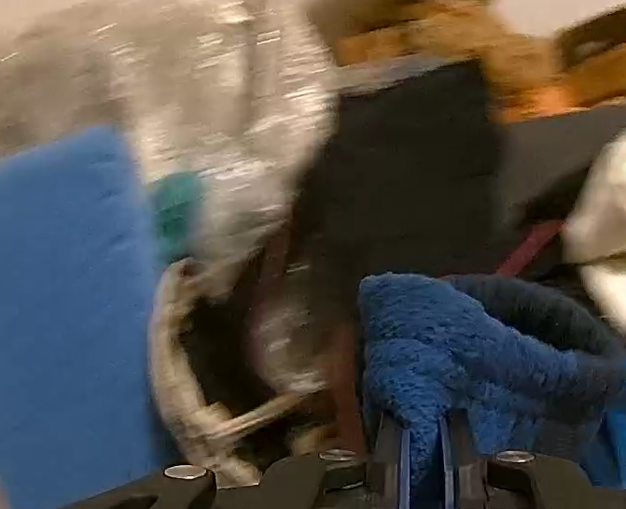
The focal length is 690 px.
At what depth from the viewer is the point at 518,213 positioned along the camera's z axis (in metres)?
0.423

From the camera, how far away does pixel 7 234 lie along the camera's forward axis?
1.753 ft

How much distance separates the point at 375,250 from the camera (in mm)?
425

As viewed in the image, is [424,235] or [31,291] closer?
[424,235]

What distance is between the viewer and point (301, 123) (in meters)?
0.559

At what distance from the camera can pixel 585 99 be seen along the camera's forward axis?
23.04 inches

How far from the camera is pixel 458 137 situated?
45.6 cm

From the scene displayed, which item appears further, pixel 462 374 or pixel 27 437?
pixel 27 437

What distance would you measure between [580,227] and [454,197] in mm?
108

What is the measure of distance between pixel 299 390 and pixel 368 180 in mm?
146

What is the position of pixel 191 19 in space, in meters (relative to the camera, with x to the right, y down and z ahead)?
(-0.126, -0.232, 0.660)

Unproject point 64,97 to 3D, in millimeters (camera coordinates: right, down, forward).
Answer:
(-250, -153, 650)

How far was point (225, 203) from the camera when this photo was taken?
54.0 centimetres

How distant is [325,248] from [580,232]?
0.169 meters

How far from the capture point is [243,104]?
67.9 centimetres

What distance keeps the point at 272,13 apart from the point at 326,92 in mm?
155

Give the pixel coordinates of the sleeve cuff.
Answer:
(487, 353)

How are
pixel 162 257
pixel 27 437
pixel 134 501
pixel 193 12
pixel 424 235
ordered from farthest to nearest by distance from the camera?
pixel 193 12 > pixel 162 257 > pixel 27 437 > pixel 424 235 > pixel 134 501
